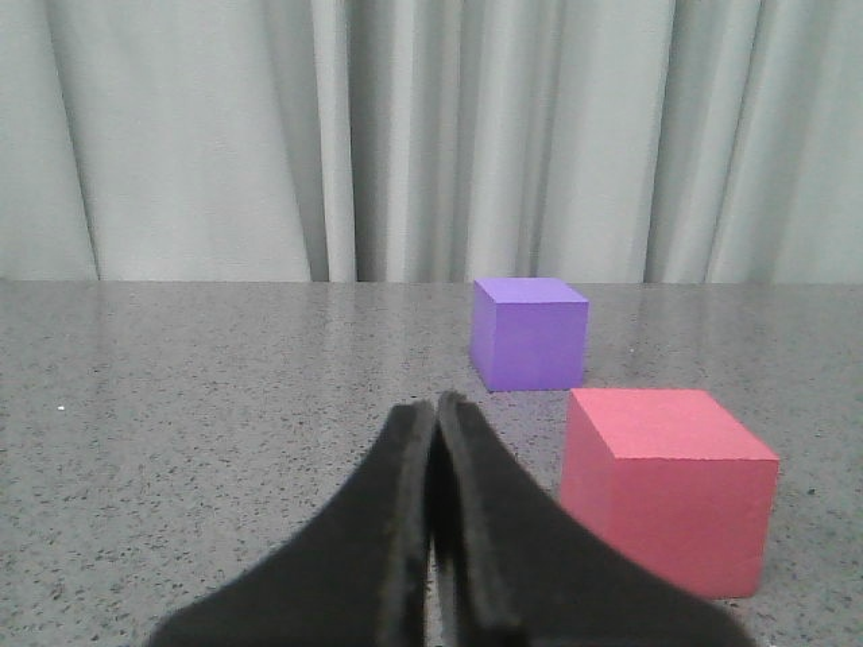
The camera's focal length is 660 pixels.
Should the operator aim the camera further left or right to push the pink-red cube near (669, 479) out of the frame sooner?
Answer: Left.
If the purple cube near (529, 336) and the pink-red cube near (669, 479) swapped places, would the purple cube near (529, 336) end up closer to the camera than it is now?
Answer: Yes.
Does the pink-red cube near (669, 479) sit sideways between the purple cube near (529, 336) and the image's left edge?
Answer: No.
Were both items moved onto the same ray from the camera without changing their distances, which would be the occluder, the pink-red cube near (669, 479) or the purple cube near (529, 336)?
Answer: The pink-red cube.
